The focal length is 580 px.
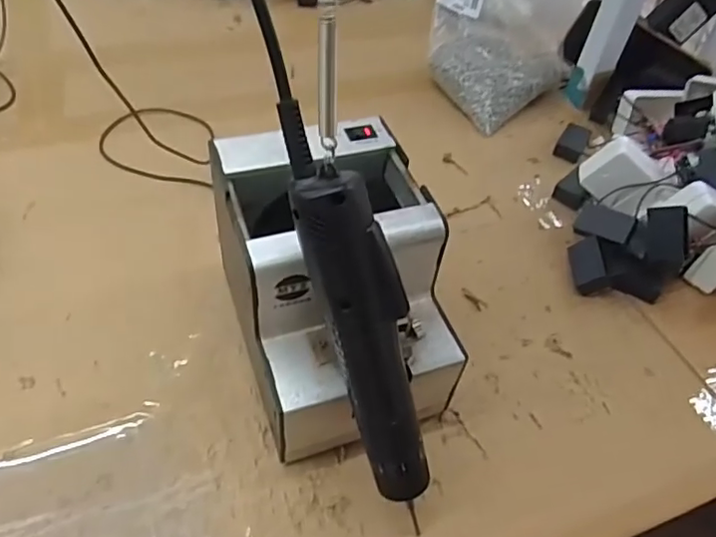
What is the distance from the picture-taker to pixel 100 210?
1.760 ft

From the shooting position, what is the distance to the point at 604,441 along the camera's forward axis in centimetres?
42.4

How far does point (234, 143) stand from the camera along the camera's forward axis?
1.275 feet

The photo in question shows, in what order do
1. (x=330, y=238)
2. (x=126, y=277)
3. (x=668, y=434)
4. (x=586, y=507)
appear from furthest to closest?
1. (x=126, y=277)
2. (x=668, y=434)
3. (x=586, y=507)
4. (x=330, y=238)

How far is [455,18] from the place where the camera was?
2.234ft

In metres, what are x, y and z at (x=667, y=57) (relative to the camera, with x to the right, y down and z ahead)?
(0.348, -0.238, 0.643)

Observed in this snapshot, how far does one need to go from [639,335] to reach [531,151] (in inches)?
9.70

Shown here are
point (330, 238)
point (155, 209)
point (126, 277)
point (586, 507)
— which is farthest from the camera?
point (155, 209)

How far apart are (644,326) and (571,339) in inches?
2.87

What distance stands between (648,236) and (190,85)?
1.699 feet

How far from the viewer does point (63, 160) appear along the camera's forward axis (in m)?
0.58

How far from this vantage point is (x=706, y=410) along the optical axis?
1.469ft

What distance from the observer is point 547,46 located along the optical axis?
2.316 ft

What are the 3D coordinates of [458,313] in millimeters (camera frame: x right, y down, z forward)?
(86, 39, 493)

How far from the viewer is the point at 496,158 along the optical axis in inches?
24.99

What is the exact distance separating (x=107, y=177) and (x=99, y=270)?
0.398ft

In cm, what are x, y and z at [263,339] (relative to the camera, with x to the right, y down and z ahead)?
(-5.9, 4.5, 36.4)

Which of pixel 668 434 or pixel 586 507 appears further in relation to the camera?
pixel 668 434

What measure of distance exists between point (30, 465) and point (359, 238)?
0.899ft

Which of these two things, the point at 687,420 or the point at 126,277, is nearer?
the point at 687,420

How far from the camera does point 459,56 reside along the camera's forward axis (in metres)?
0.68

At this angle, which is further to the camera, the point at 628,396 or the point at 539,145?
the point at 539,145

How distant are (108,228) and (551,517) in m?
0.43
